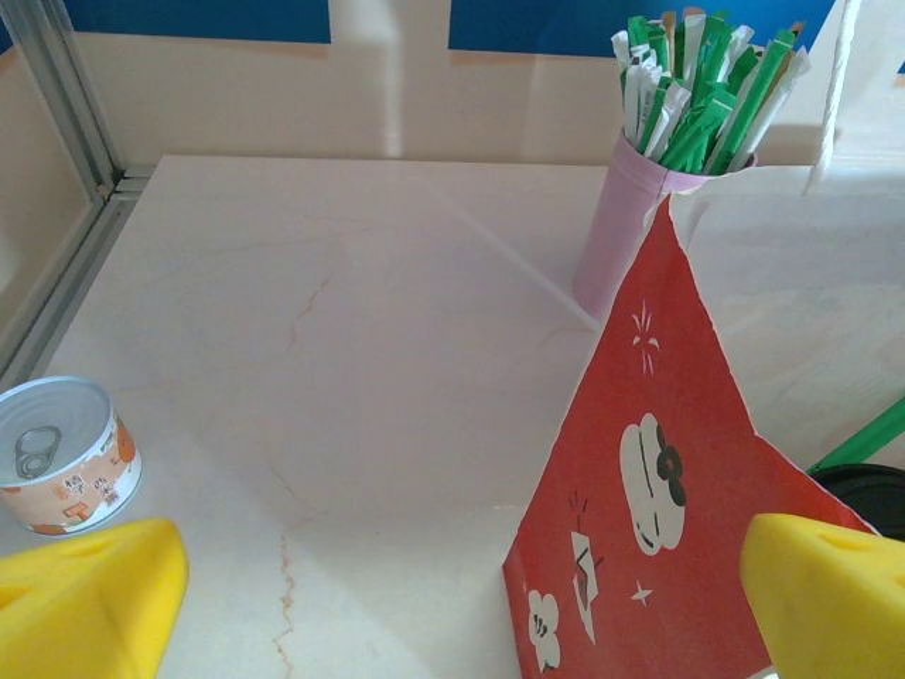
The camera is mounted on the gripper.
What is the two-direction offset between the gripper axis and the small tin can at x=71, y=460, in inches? 8.4 inches left, then 4.7 inches down
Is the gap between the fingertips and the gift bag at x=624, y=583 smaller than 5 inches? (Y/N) Y
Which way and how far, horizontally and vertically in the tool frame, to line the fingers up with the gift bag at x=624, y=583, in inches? 2.0 inches right, then 2.7 inches down
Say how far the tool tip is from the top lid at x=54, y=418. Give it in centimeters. 32.6 centimeters
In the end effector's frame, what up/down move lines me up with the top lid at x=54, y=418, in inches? 4.3 inches down
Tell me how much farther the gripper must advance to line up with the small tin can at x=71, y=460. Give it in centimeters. 17.3 centimeters
